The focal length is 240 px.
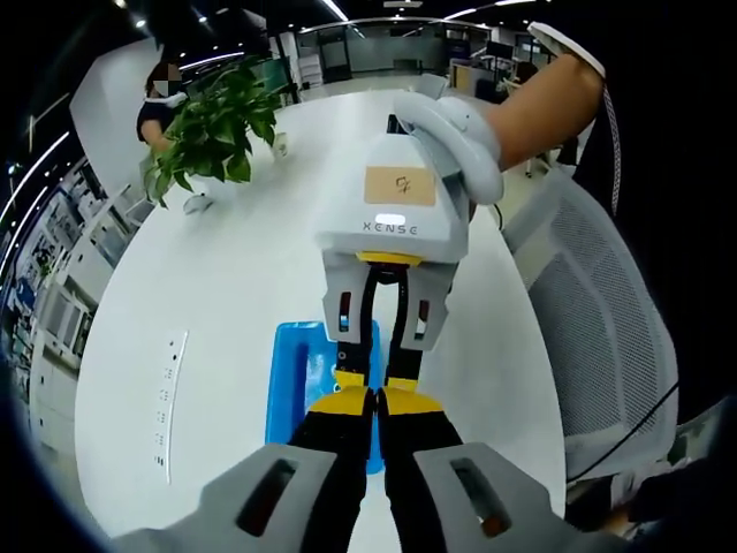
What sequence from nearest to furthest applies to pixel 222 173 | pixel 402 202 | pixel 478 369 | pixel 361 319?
pixel 402 202, pixel 361 319, pixel 478 369, pixel 222 173

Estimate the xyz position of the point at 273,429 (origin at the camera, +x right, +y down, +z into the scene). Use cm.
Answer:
(-10.4, 16.0, 20.3)

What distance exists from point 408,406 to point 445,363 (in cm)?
21.1

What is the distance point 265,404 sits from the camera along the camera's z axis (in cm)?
26.0

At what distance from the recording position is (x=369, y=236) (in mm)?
82

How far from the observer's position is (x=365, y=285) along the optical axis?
150mm

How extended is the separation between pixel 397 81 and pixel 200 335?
576.9 centimetres

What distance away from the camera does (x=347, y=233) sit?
0.272 feet

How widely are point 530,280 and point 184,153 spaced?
76.6 centimetres

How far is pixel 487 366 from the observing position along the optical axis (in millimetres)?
265

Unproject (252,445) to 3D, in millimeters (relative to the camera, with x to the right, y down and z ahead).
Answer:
(-153, 214, 226)

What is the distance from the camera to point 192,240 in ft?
1.601

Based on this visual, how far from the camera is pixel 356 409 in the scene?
84 mm

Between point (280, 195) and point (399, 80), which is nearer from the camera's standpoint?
point (280, 195)

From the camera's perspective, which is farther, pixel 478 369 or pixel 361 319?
pixel 478 369

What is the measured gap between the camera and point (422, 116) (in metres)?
0.077

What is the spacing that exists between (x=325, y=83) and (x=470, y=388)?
660.3 centimetres
